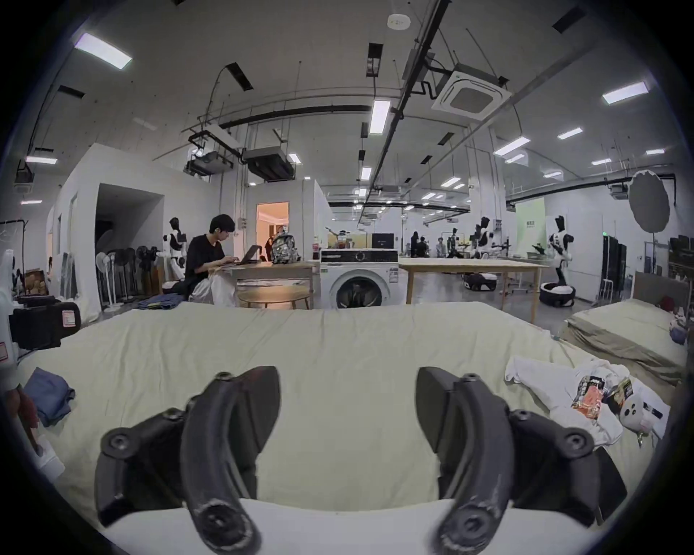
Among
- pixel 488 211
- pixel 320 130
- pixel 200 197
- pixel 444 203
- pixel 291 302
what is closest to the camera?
pixel 291 302

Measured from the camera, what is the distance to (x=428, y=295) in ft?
12.780

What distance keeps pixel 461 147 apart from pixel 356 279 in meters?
6.741

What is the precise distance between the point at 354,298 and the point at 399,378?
3.767 ft

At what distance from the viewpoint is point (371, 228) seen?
802.1 cm

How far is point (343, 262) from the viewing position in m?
1.484

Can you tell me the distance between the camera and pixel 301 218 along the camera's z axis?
6236 mm

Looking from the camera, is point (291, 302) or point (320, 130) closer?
point (291, 302)

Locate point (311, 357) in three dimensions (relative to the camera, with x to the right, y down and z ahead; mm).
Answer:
(-96, 219, 533)

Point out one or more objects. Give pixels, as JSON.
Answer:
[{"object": "white short-sleeved shirt", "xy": [552, 381]}]

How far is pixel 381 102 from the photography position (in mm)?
2670

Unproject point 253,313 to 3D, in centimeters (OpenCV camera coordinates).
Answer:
(-44.1, 16.9, 89.5)

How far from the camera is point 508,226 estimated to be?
5.210m

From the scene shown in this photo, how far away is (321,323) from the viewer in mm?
787

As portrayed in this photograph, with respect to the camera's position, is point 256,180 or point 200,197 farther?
point 256,180

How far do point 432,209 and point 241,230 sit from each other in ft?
22.898

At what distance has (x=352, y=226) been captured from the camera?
8.270 metres

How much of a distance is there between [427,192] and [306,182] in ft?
16.270
